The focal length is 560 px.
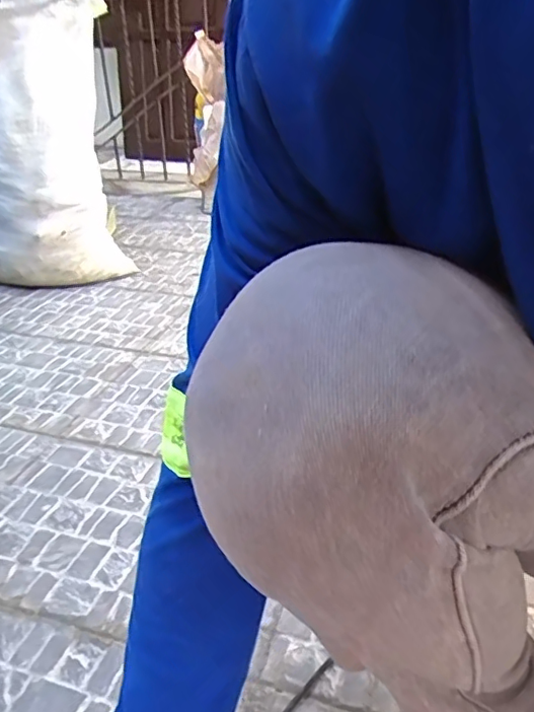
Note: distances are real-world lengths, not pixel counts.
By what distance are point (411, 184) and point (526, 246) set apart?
0.157 ft

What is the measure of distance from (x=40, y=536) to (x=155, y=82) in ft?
7.21

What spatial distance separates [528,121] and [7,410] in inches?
39.66

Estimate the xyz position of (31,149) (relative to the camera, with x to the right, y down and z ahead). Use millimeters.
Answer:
(-525, -457, 1287)

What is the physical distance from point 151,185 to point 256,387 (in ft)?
8.21

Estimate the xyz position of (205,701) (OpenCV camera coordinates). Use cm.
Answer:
(-3.8, 21.1, 32.9)

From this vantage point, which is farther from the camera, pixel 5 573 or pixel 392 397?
pixel 5 573

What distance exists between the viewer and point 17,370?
3.682 ft

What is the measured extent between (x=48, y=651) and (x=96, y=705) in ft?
0.30

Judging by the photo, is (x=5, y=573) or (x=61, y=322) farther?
(x=61, y=322)

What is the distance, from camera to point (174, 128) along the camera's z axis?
8.479 ft

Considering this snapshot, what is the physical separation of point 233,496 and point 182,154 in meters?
2.50

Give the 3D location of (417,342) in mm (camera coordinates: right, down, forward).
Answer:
(47, -4, 178)

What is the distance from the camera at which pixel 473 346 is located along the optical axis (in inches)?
7.60

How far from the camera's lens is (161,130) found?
249.2cm

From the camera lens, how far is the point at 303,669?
1.874ft

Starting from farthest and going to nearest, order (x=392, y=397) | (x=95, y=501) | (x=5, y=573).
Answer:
(x=95, y=501) > (x=5, y=573) > (x=392, y=397)

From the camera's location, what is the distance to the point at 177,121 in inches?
101.77

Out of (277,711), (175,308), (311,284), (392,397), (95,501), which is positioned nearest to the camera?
(392,397)

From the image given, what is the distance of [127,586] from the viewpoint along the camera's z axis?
2.171 feet

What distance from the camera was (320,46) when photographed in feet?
0.64

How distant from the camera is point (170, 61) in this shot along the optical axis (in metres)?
2.53

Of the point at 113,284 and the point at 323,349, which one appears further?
the point at 113,284
